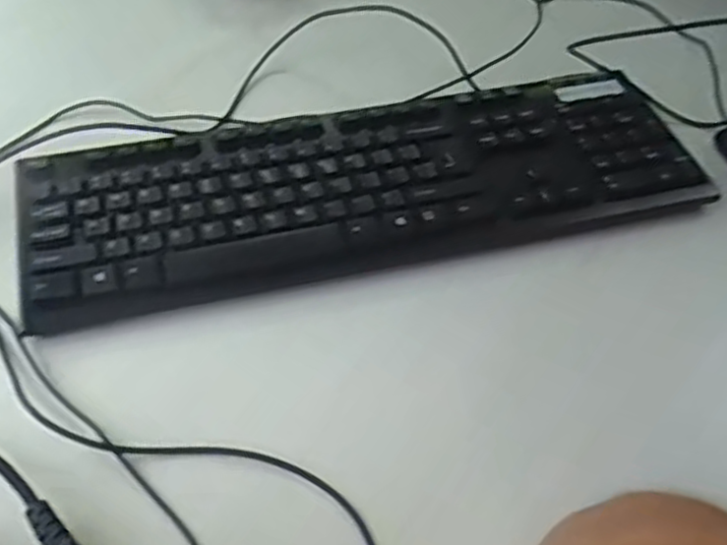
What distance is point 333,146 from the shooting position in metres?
0.512

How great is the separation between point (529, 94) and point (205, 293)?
0.284m

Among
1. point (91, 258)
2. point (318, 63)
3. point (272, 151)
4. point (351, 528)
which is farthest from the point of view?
point (318, 63)

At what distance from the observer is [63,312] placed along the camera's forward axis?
42.6 cm

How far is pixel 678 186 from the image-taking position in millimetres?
514

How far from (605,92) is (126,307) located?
0.378 m

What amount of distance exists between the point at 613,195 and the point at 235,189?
0.791ft

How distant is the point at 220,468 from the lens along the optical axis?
38.1 centimetres

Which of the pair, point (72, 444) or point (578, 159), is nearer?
point (72, 444)

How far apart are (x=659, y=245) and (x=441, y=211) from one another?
0.153 meters

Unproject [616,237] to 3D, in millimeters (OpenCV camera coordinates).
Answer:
(164, -23, 506)

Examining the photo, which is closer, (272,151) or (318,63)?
(272,151)

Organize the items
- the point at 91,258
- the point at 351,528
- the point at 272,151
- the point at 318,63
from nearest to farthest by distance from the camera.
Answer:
the point at 351,528 → the point at 91,258 → the point at 272,151 → the point at 318,63

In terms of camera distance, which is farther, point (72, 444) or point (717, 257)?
point (717, 257)

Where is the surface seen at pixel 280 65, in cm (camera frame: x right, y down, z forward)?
(-6.4, -16.0, 59.2)

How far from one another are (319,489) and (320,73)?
33.4 centimetres

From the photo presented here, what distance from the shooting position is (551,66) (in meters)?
0.604

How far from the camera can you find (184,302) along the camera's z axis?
1.442 ft

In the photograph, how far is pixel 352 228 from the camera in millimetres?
467

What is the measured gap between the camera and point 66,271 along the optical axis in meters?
0.432

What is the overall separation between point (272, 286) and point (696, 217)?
0.286 m

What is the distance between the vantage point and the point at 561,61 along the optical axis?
0.597m

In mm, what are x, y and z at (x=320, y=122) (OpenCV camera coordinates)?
(-30, -105, 536)
